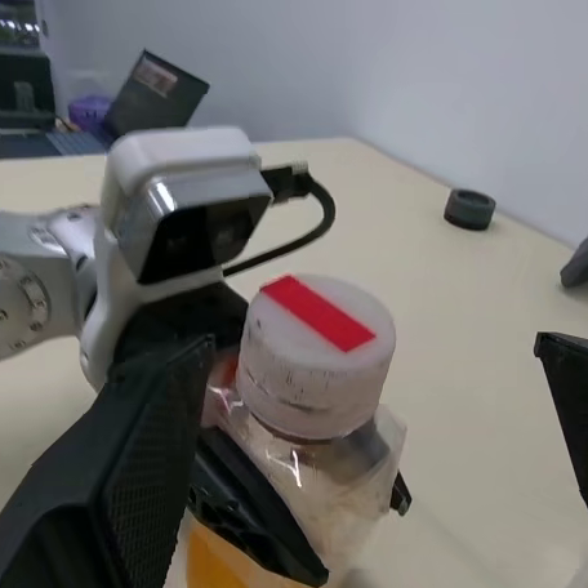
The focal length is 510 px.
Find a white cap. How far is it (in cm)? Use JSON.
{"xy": [310, 390], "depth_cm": 11.8}
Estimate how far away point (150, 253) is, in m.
0.153
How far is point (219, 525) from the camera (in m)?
0.134
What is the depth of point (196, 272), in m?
0.180
